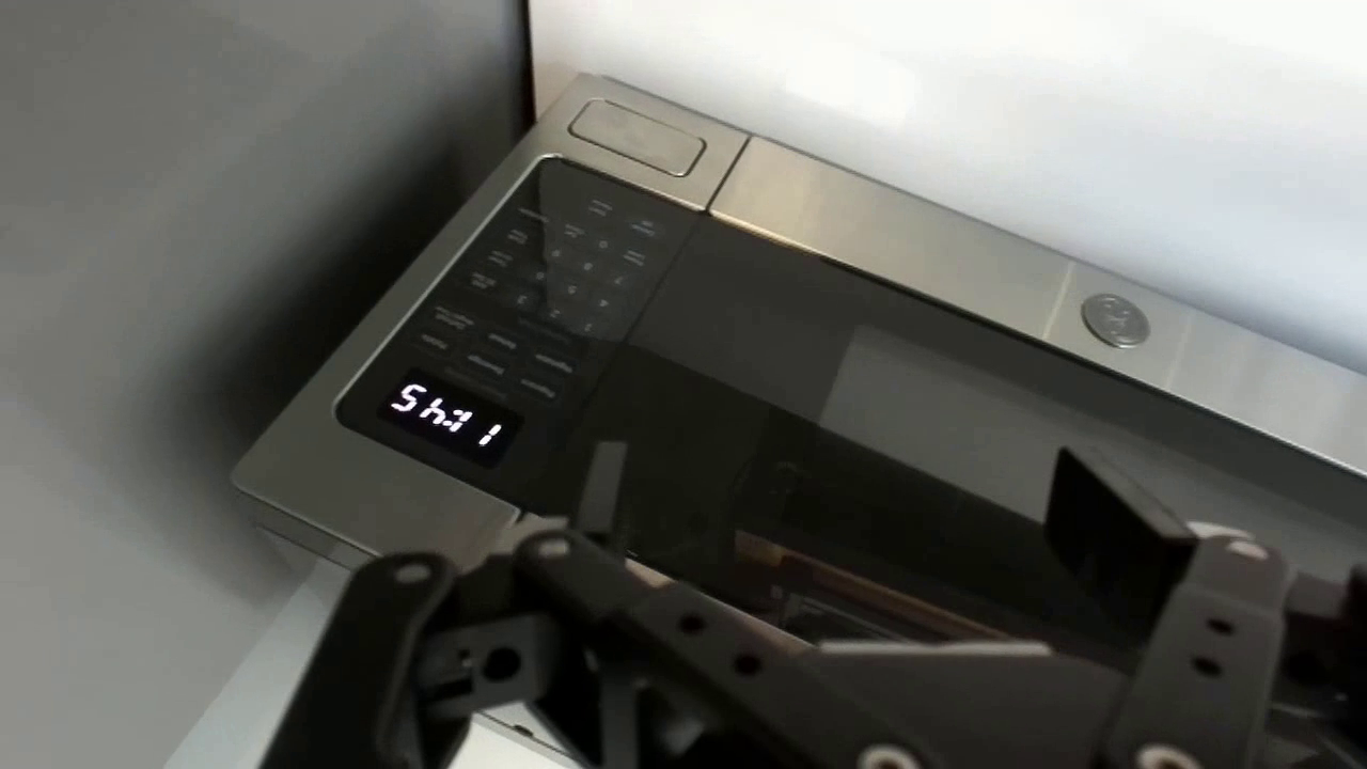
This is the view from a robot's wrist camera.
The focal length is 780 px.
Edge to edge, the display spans 24 mm.
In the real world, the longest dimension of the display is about 50 mm.
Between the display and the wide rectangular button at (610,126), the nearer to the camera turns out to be the display.
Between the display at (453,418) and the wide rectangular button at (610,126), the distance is 180 mm.
